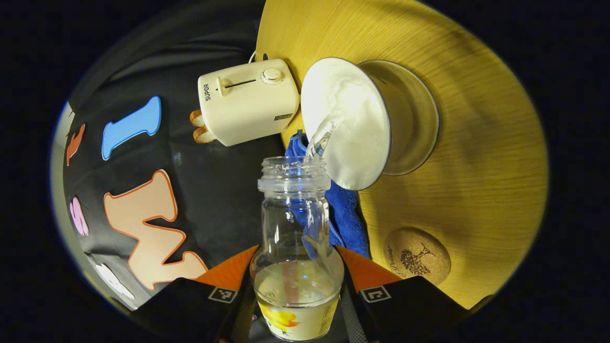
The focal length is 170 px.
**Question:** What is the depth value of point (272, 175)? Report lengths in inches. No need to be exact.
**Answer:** Roughly 3 in

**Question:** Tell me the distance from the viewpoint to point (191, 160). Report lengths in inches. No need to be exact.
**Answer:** Roughly 14 in

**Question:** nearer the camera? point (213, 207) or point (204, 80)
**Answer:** Point (204, 80)

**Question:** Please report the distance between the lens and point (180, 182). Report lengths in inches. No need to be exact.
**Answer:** Roughly 13 in

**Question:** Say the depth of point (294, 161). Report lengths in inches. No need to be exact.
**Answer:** Roughly 4 in

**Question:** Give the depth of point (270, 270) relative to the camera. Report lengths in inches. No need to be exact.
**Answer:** Roughly 3 in

